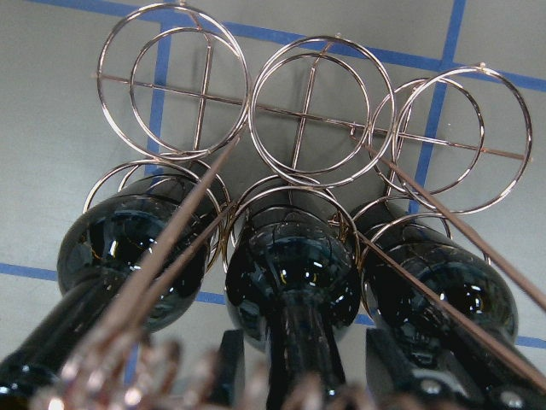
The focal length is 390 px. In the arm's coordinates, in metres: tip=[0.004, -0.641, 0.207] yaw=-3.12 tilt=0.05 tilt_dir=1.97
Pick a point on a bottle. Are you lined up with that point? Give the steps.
Bottle: pixel (293, 289)
Spot straight below the gripper: (284, 237)
Gap right in the picture: about -0.004 m
Gap up in the picture: about 0.019 m (measured in the arm's xy plane; from this camera angle, the point appears below the landing spot)
Picture right, in the arm's axes = (cos(yaw), sin(yaw)) = (cos(-3.12), sin(-3.12)) = (-1.000, -0.022)
Picture up, in the arm's axes = (-sin(yaw), cos(yaw)) = (0.022, -1.000)
Move = gap right * picture right + gap up * picture up = -0.004 * (-1.000, -0.022) + 0.019 * (0.022, -1.000) = (0.004, -0.019) m
Target = tip + move = (0.004, -0.641) + (0.004, -0.019) = (0.008, -0.660) m
Distance to move = sqrt(0.004^2 + (-0.019)^2) = 0.019 m
Lined up (within 0.02 m)? 0.019 < 0.02, so yes
